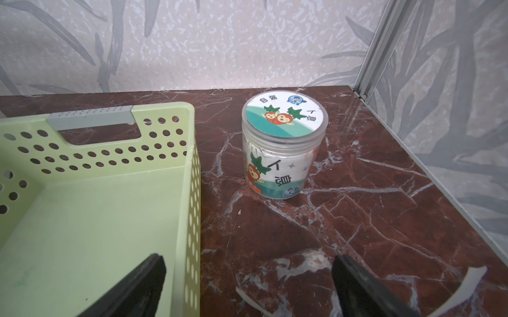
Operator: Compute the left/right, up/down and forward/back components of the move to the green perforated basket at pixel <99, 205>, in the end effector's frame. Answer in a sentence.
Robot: Using the gripper's own axes, the move from the fingertips to the green perforated basket at pixel <99, 205> is 6.8 in to the left, 1.8 in down and 3.8 in forward.
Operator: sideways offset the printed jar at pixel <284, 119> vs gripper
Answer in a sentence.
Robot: To line the gripper up with the printed jar at pixel <284, 119>, it needs to move 1.3 in to the right.
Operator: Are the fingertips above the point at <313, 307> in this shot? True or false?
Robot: True.
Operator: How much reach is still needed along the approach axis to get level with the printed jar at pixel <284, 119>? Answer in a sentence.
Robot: The approach-axis offset between the TCP and the printed jar at pixel <284, 119> is 4.1 in.
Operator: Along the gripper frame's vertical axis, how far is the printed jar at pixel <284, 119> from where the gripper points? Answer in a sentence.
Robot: On the wrist cam picture, the printed jar at pixel <284, 119> is away from where the fingers aim, vertically, by 1.7 in up.
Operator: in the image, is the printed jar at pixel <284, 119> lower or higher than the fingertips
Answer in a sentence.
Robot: The printed jar at pixel <284, 119> is higher in the image.
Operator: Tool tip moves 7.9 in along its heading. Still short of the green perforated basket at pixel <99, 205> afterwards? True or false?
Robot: false
